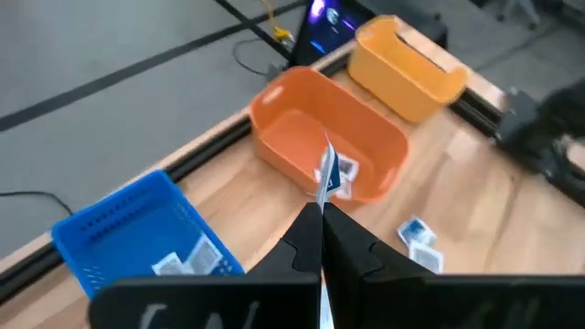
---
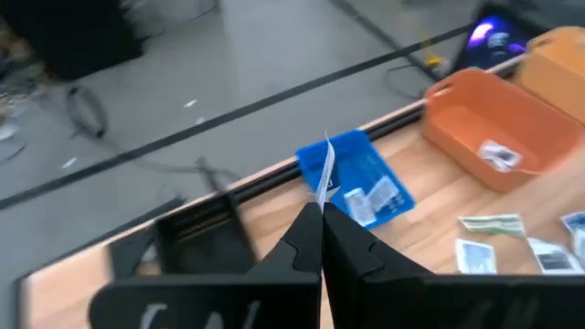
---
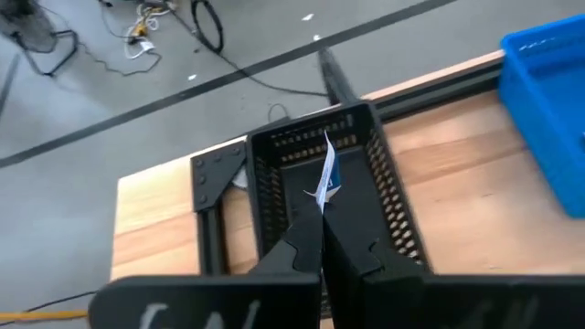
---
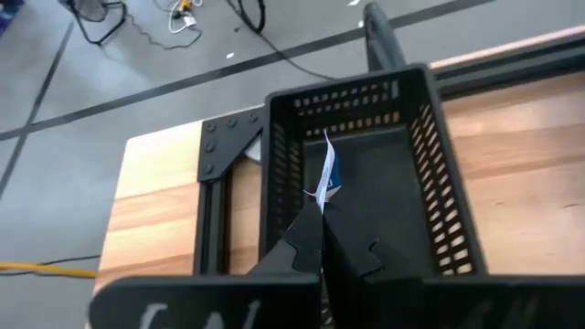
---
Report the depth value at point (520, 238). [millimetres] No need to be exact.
177 mm
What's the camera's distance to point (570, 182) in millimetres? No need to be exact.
182 mm
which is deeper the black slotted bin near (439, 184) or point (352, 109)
point (352, 109)
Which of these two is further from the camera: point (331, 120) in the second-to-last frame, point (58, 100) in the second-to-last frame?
point (58, 100) in the second-to-last frame
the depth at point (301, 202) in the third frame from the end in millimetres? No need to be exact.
457 mm
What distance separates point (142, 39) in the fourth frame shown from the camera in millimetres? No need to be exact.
1991 mm
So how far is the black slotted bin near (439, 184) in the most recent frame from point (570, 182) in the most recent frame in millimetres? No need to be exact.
88 mm
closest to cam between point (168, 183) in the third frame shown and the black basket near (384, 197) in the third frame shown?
the black basket near (384, 197) in the third frame shown
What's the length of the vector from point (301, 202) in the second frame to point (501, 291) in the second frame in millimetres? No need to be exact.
426 mm
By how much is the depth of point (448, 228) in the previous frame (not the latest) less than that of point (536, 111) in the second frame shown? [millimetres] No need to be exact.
233 mm
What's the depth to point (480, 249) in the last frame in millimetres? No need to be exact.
137 mm
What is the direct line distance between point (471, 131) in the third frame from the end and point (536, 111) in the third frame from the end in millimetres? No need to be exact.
95 mm
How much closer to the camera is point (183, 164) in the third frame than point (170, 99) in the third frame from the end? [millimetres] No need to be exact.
1511 mm
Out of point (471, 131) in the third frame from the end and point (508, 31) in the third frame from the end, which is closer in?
point (471, 131) in the third frame from the end
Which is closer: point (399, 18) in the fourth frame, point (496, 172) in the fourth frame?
point (496, 172) in the fourth frame
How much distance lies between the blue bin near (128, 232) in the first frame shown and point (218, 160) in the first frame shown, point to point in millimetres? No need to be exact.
142 mm
